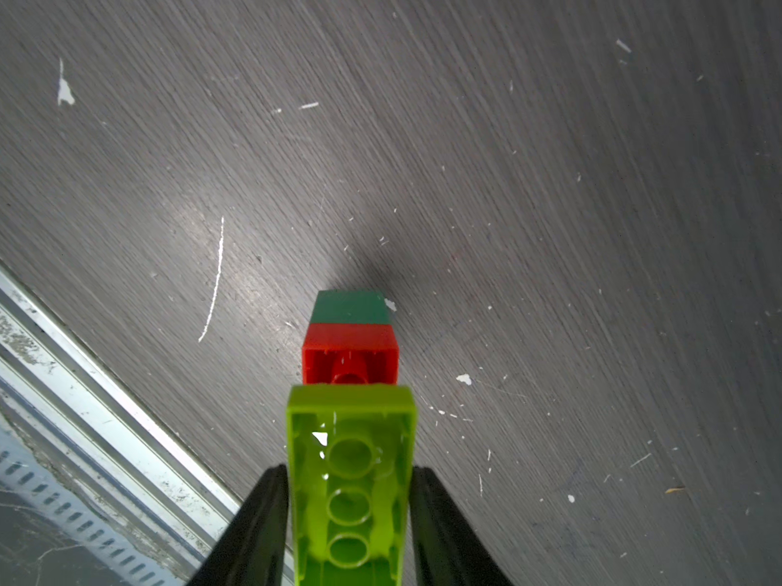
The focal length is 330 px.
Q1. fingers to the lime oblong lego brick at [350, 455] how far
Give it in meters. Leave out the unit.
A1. 0.023

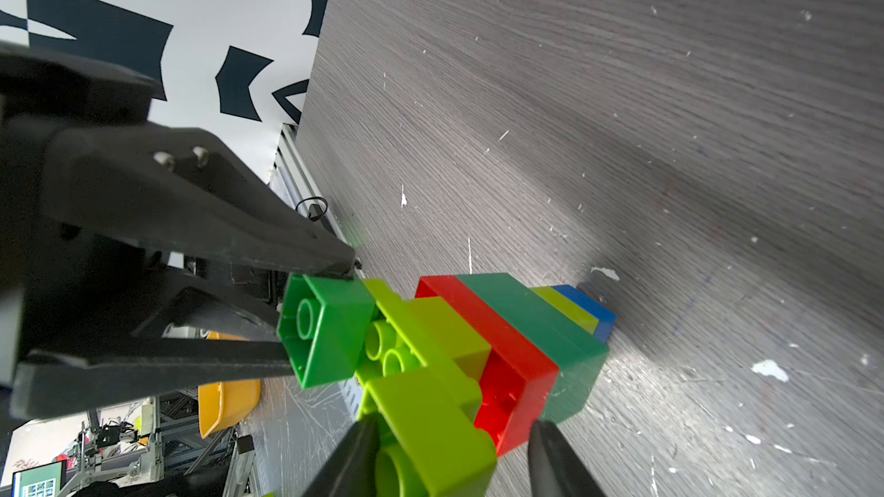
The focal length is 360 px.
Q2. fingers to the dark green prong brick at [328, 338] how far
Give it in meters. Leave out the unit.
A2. 0.053

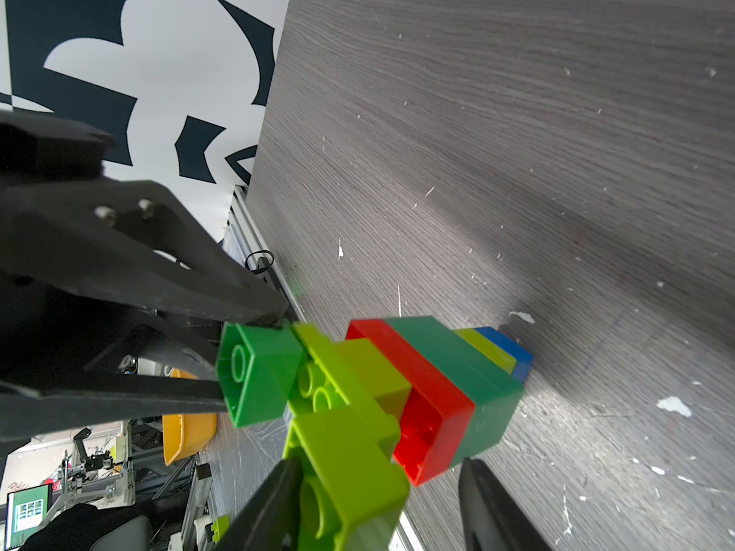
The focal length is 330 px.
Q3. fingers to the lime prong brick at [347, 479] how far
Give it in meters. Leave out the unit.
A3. 0.020

